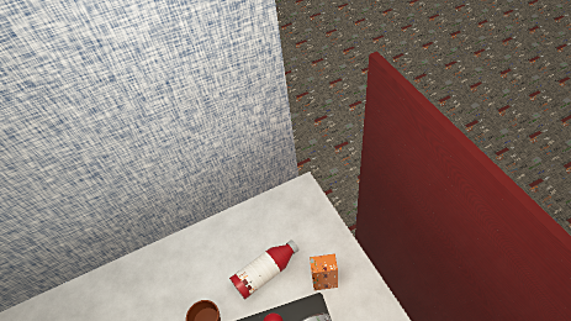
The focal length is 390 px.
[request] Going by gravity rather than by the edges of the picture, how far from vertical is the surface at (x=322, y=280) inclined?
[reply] Roughly 0 degrees.
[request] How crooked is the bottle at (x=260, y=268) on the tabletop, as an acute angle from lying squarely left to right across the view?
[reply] Roughly 37 degrees.
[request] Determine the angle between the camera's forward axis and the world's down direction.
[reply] Roughly 40 degrees.
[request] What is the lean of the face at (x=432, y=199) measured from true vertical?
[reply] Roughly 0 degrees.
